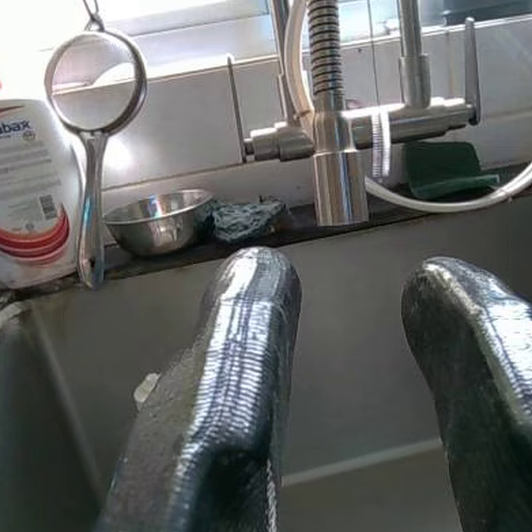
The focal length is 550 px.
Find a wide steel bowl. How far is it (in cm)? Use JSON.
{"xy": [154, 226], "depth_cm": 40.8}
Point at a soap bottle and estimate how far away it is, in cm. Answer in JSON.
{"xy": [3, 162], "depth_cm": 38.1}
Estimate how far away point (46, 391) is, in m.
0.403
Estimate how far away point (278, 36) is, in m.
0.406
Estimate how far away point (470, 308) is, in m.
0.077
